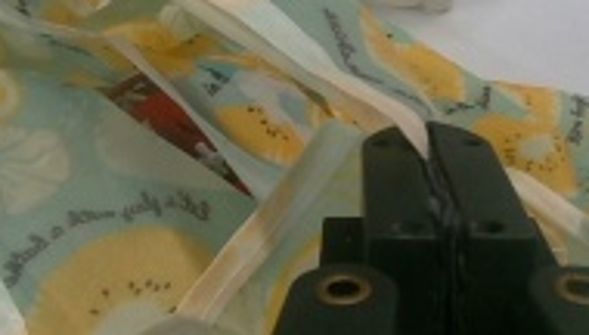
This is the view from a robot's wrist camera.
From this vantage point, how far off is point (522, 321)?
7.2 cm from the camera.

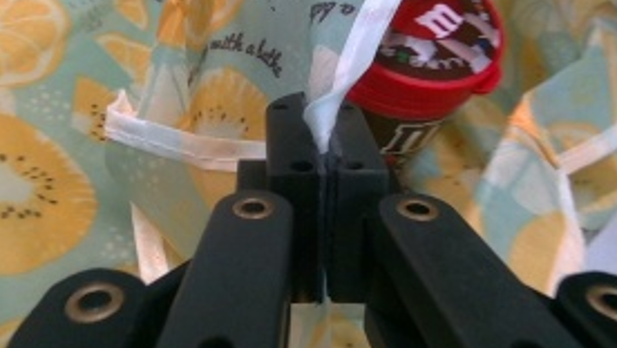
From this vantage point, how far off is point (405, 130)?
15.1 cm from the camera.

